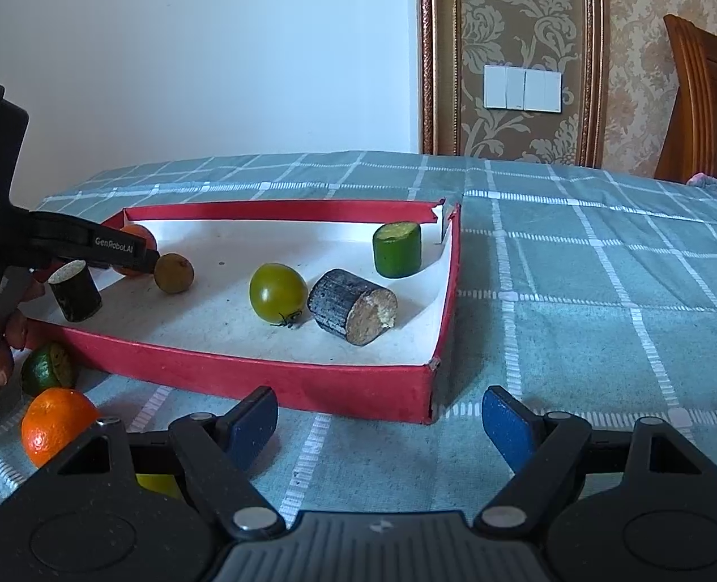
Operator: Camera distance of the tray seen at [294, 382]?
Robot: 7.0 inches.
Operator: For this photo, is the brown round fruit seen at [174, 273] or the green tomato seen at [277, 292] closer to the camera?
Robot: The green tomato.
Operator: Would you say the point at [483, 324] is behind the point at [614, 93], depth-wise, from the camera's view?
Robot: Nope.
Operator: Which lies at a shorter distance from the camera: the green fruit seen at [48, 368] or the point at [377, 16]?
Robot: The green fruit seen at [48, 368].
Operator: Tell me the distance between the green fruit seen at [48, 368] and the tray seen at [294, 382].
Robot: 5.8 inches.
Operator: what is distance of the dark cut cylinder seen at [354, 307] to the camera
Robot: 8.4 inches.
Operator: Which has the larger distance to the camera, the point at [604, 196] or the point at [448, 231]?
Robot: The point at [604, 196].
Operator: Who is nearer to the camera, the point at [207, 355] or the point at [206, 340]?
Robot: The point at [207, 355].
